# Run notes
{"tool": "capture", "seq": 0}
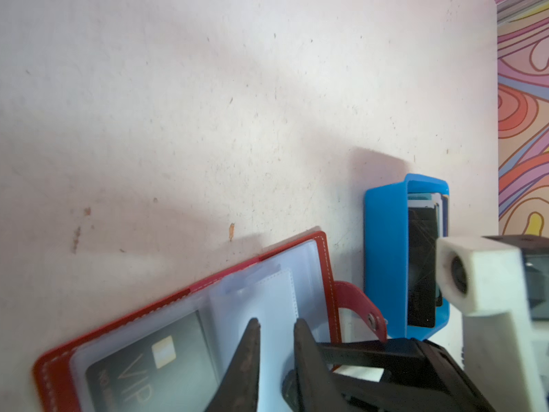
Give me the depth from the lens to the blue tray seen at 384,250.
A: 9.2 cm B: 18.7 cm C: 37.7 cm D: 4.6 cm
B
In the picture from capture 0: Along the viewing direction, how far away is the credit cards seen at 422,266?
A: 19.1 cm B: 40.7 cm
A
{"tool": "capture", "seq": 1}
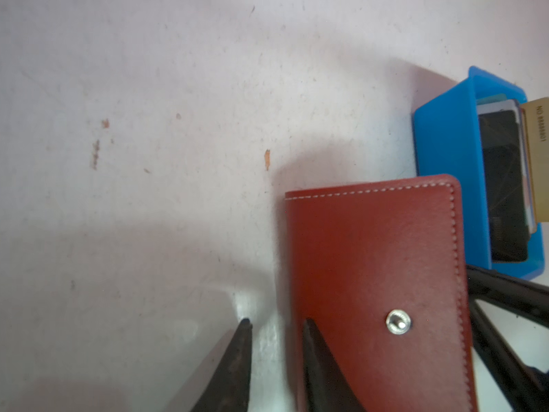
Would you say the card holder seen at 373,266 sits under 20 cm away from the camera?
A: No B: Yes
B
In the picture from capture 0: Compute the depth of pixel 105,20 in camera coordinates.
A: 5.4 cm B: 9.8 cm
B
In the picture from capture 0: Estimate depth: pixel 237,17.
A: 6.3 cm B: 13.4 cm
B
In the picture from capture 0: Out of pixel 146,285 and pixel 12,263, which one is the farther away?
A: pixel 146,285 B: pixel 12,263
A
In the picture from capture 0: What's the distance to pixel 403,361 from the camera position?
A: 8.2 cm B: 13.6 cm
B
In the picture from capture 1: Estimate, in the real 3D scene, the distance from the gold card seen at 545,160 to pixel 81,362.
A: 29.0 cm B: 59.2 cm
A
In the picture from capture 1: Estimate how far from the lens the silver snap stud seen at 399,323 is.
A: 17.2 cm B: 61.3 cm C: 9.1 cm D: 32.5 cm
C
